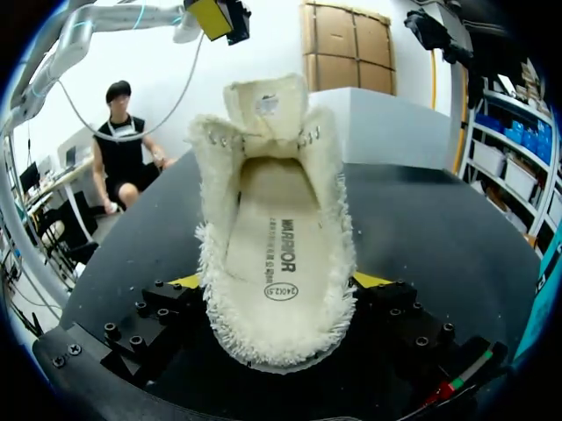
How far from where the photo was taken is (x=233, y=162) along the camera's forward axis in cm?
13.3

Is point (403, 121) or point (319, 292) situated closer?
point (319, 292)

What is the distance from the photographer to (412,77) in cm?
97.3

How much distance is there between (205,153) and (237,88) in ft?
0.263

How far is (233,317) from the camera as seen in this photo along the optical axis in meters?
0.073

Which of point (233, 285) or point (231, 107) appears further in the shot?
point (231, 107)

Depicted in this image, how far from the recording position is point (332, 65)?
1060mm

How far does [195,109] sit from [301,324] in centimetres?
166.6

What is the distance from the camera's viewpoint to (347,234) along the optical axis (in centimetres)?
9.1

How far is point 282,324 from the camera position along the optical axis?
0.077 m

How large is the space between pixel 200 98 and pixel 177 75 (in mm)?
341

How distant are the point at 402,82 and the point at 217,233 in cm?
183.7

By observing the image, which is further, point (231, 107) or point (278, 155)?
point (278, 155)

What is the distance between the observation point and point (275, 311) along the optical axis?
0.084m

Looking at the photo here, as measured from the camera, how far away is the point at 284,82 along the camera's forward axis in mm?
135

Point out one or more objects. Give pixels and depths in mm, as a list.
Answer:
- insole [278, 246]: 121 mm
- tongue [266, 104]: 145 mm

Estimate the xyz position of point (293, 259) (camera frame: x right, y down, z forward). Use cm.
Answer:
(0.8, 3.2, 11.3)

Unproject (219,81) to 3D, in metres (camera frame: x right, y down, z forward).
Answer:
(-0.484, -1.014, 1.178)
